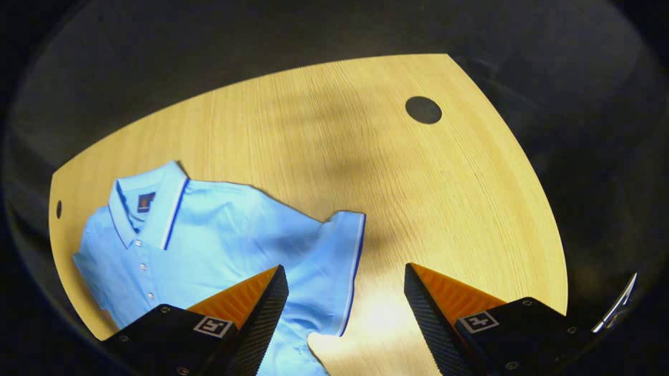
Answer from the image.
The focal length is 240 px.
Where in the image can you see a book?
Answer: Not in the image.
Does the camera see the surface at 416,66 at a greater distance than the surface at 302,314?
Answer: Yes.
With the surface at 377,329 as zero, what's the depth of the pale wooden table at 453,194? No need to be exact.
Answer: 52 mm.
What's the camera's distance to the light-blue polo shirt at 224,250? No need to be exact.
Answer: 224 mm.
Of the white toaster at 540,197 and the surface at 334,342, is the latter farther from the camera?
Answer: Not in view.
